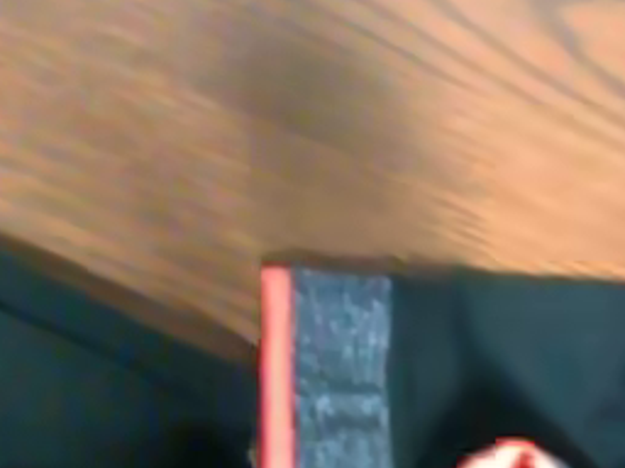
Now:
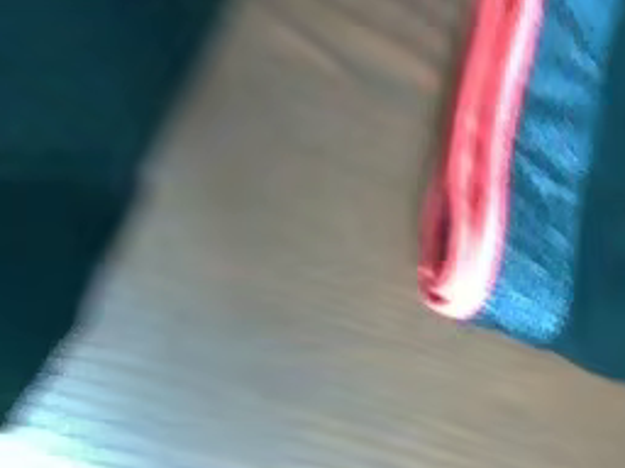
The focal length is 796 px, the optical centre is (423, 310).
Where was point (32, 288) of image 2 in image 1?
out of view
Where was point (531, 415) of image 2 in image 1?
out of view
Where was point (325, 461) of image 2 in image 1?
out of view
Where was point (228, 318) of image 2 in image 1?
out of view
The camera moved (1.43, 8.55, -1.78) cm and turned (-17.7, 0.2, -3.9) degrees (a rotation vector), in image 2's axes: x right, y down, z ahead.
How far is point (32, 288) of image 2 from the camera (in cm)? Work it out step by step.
Same point in image 1: out of view, so can't triangulate
Depth by eye: about 23.7 cm
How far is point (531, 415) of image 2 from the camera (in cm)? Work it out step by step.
Same point in image 1: out of view, so can't triangulate
Depth by eye: about 35.7 cm
